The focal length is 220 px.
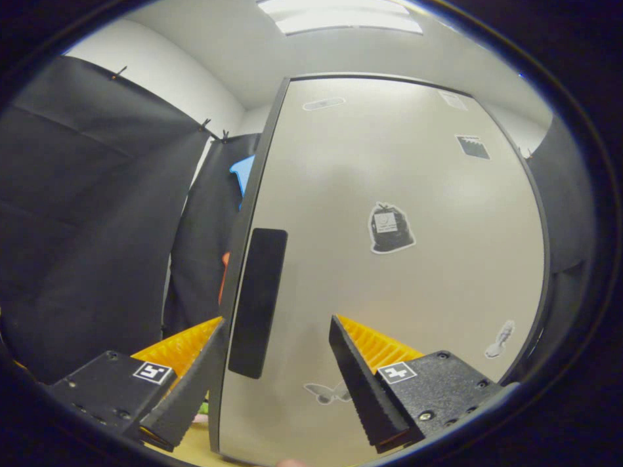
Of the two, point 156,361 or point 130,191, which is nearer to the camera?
point 156,361

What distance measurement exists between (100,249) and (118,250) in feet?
0.21

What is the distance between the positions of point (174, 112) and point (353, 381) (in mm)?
806

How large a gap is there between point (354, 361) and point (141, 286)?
60.2 cm

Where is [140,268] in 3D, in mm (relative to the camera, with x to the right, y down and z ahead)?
(-466, 111, 430)

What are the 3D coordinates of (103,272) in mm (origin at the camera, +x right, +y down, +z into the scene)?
(-544, 118, 339)

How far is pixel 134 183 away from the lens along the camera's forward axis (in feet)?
1.43

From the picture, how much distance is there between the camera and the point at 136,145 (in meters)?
0.40

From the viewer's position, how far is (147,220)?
1.516 feet

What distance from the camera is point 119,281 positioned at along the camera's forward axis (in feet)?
1.20

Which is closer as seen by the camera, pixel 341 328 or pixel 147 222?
pixel 341 328

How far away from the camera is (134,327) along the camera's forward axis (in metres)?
0.36

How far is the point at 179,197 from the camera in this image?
0.57 metres

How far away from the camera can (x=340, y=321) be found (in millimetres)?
129

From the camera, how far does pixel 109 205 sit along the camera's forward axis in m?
0.39

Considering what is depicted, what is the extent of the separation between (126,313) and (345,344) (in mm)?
596

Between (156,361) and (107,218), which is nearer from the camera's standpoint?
(156,361)

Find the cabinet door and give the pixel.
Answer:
(394, 272)
